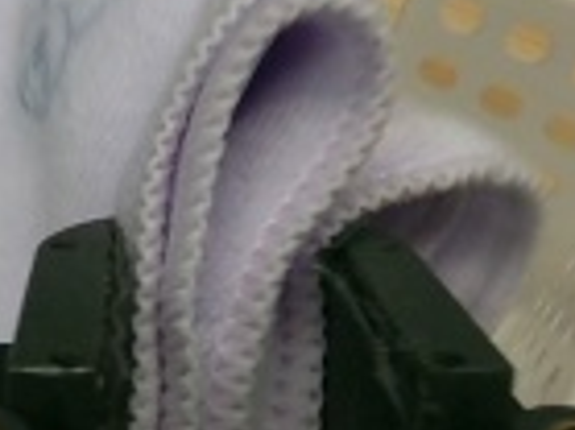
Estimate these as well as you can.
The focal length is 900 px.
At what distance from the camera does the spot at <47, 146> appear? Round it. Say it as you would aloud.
twelve centimetres
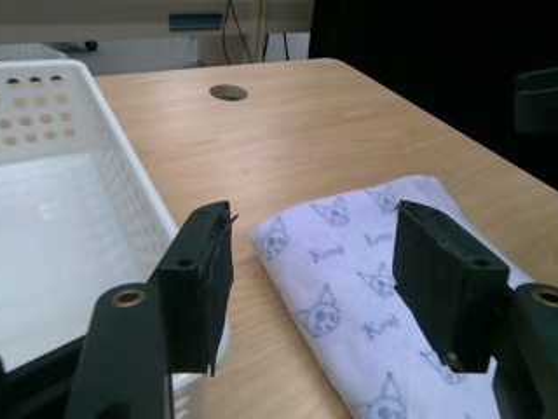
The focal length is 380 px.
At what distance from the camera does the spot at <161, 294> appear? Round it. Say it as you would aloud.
seven centimetres
